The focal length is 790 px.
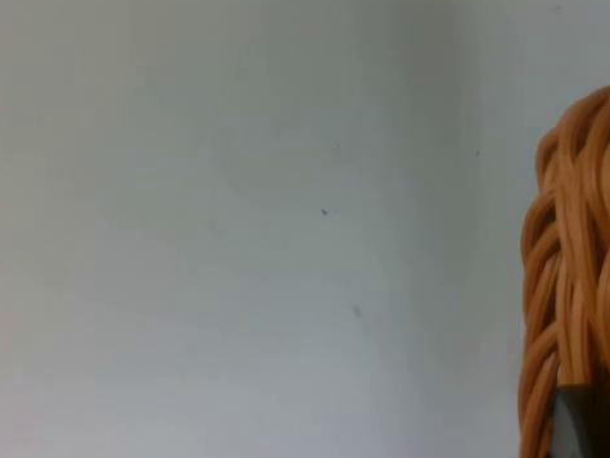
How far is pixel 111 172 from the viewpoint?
40.0 cm

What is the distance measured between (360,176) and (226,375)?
0.453 feet

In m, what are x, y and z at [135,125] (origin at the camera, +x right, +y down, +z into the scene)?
(-0.087, -0.053, 0.406)

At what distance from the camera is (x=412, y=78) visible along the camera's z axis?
482 mm

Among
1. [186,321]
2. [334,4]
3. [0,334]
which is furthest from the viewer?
[334,4]

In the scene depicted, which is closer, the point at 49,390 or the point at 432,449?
the point at 49,390

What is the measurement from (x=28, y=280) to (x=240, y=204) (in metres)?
0.114

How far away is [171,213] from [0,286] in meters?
0.089

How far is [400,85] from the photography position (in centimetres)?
47.7

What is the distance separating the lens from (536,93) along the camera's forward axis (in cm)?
52.3

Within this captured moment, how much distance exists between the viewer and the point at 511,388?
0.500 metres

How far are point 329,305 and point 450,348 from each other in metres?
0.088

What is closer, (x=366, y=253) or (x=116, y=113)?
(x=116, y=113)

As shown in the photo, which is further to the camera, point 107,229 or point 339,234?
point 339,234

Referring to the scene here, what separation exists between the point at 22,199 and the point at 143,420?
0.124 metres

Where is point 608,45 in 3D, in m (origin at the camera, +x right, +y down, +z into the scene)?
(0.214, -0.130, 0.554)

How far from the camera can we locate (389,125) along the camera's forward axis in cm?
47.2

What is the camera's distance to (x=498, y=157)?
507 mm

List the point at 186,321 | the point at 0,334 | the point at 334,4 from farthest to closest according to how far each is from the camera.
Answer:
the point at 334,4, the point at 186,321, the point at 0,334

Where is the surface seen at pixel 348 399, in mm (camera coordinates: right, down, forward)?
(25, 98, 451)

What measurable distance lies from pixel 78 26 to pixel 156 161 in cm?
7.6

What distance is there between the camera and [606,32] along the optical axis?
1.819ft

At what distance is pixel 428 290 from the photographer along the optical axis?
1.568 ft
